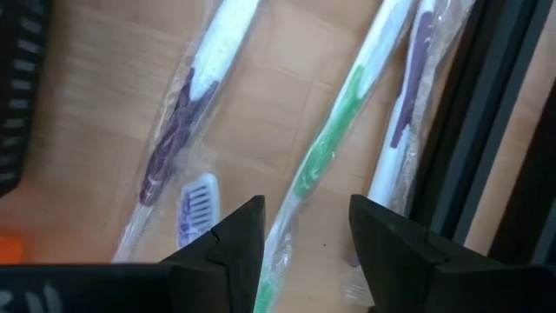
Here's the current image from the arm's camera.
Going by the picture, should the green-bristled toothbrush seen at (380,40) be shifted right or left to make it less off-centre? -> left
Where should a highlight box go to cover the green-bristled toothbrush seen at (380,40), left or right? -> right
